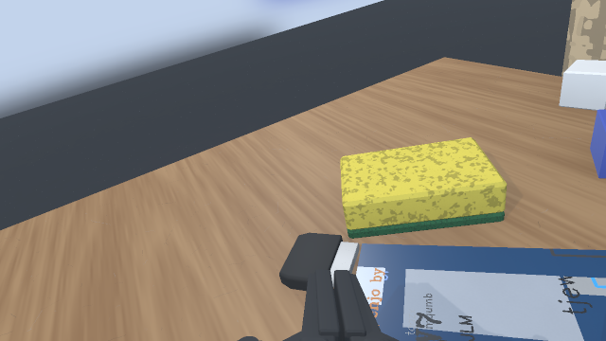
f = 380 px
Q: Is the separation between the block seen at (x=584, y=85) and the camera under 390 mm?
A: Yes.
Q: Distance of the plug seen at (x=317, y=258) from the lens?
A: 212 mm.
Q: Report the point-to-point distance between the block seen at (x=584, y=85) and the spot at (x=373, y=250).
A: 237 mm.
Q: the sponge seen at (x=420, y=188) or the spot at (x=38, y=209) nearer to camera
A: The sponge seen at (x=420, y=188).
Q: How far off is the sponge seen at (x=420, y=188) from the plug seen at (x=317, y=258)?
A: 71 mm.
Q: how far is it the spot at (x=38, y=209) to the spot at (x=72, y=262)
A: 1998 mm.
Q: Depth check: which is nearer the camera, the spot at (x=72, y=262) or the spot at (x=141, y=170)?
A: The spot at (x=72, y=262).
